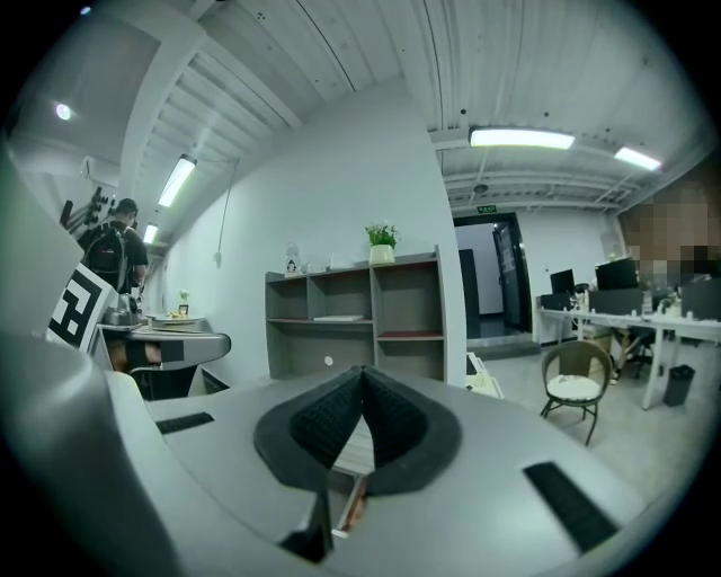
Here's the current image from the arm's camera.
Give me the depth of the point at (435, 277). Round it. 66cm
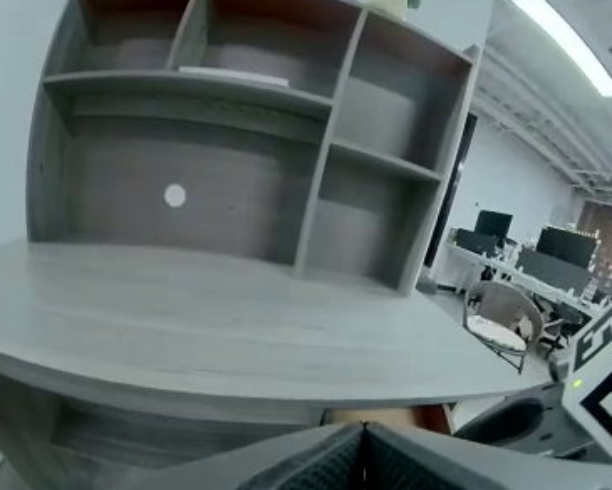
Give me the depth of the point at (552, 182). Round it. 308cm
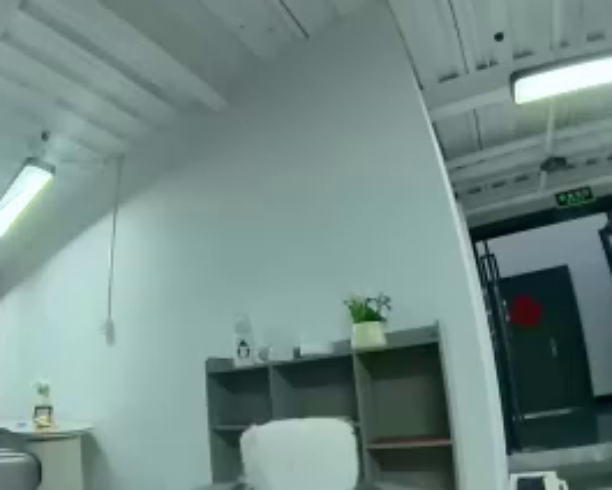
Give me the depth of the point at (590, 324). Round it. 317cm
